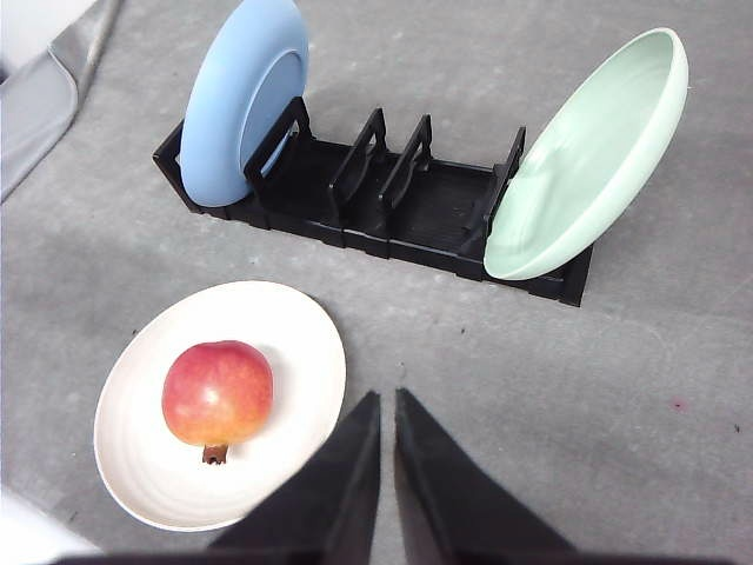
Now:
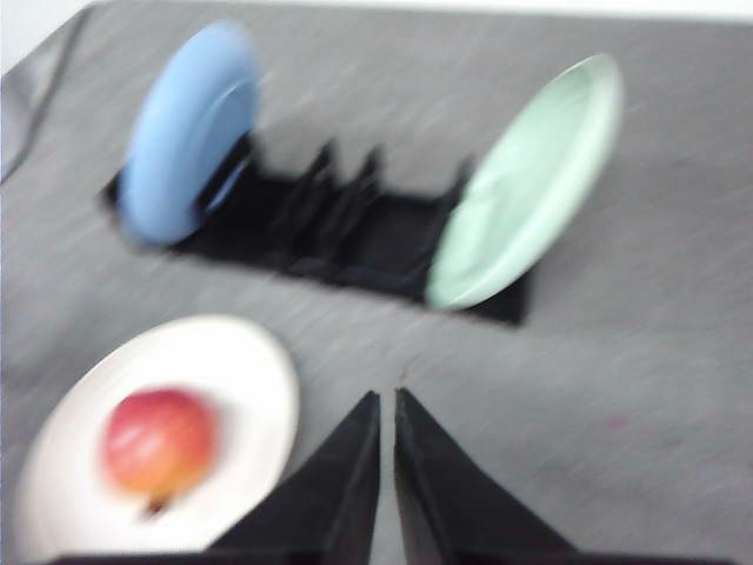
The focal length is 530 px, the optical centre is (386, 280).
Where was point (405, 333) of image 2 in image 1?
[455, 304]
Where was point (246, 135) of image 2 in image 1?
[295, 101]
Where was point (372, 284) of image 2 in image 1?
[423, 253]
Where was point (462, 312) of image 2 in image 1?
[516, 285]
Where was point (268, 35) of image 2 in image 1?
[318, 0]
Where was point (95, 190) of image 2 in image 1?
[149, 150]
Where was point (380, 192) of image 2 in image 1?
[431, 161]
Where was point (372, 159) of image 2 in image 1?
[422, 128]
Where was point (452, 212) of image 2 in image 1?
[507, 183]
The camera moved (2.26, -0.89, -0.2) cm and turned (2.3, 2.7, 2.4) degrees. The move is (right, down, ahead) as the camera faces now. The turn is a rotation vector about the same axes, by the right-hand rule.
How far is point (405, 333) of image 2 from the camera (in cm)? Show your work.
In image 1: (455, 304)
Lens distortion: small
Without the rotation = (455, 304) rotated by (-2.3, -2.7, -2.4) degrees = (431, 323)
Shift in x = 431 - 405 = 26 px
Pixels from centre = 431 - 386 = 45 px
Depth = (focal length * move right - pixels from centre * move ahead) / shift = (530 * 2.26 - 45 * (-0.2)) / 26 = (1197.8 - (-9)) / 26 = 1206.8 / 26 = 46.4 cm
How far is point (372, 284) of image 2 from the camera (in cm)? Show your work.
In image 1: (423, 253)
Lens distortion: small
Without the rotation = (423, 253) rotated by (-2.3, -2.7, -2.4) degrees = (397, 273)
Shift in x = 397 - 372 = 25 px
Pixels from centre = 397 - 386 = 11 px
Depth = (focal length * move right - pixels from centre * move ahead) / shift = (530 * 2.26 - 11 * (-0.2)) / 25 = (1197.8 - (-2.2)) / 25 = 1200 / 25 = 48.0 cm
